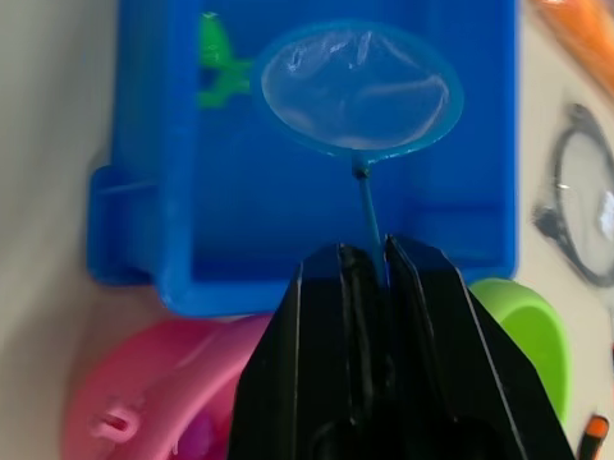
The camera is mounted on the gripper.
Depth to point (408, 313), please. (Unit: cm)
6.9 centimetres or so.

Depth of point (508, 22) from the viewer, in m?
Estimated at 0.251 metres.

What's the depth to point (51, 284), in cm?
19.2 centimetres.

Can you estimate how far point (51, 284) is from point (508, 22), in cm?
approx 24.4 centimetres

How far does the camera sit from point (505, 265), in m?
Estimated at 0.260 metres.

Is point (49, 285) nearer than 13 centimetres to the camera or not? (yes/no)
no

